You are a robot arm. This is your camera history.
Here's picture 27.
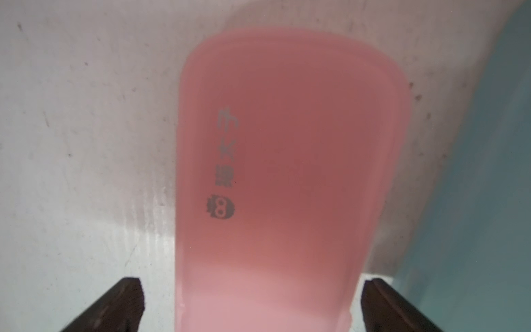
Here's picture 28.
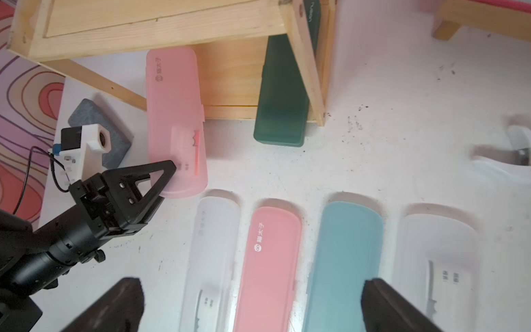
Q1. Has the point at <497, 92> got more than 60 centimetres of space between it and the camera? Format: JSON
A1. {"result": false}

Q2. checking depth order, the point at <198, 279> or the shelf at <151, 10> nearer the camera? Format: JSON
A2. {"result": "shelf at <151, 10>"}

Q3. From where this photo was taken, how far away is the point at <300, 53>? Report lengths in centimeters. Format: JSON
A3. {"result_cm": 16.9}

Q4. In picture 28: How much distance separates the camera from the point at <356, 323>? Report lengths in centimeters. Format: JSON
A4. {"result_cm": 28.9}

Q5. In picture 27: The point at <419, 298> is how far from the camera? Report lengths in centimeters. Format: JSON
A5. {"result_cm": 10.2}

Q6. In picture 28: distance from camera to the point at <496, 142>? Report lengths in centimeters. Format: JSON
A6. {"result_cm": 28.0}

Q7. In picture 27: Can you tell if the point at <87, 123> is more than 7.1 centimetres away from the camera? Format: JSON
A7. {"result": true}

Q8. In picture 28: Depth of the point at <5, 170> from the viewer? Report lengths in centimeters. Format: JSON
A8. {"result_cm": 49.6}

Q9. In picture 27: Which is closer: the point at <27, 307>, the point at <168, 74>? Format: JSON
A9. {"result": "point at <168, 74>"}

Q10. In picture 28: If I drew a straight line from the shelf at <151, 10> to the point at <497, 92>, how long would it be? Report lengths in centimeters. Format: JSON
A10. {"result_cm": 38.8}

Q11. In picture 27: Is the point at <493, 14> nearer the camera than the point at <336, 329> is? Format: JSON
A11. {"result": true}

